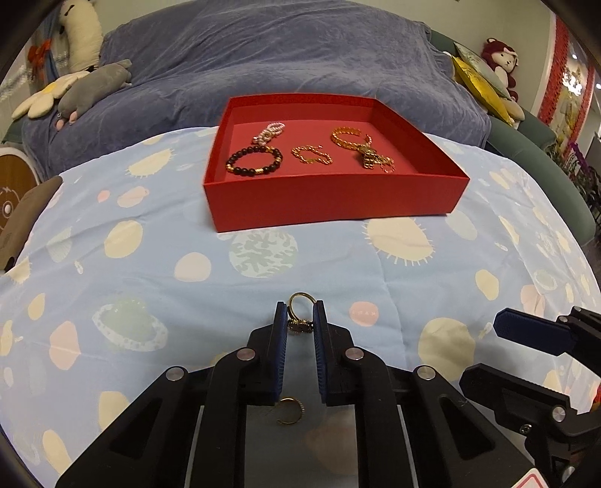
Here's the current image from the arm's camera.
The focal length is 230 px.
Does the camera see the spot at pixel (390, 376) from a shorter distance than the earring seen at (290, 411)? (yes/no) yes
distance the spot at pixel (222, 292) and the earring seen at (290, 411)
Answer in cm. A rough figure will do. Reply in plain English. The distance is about 9 cm.
Camera-to-spot at pixel (214, 320) range? Answer in cm. A rough figure will do. Reply in plain English. Looks like 14 cm.
The spot at pixel (360, 149) further away than the spot at pixel (222, 292)? (yes/no) yes
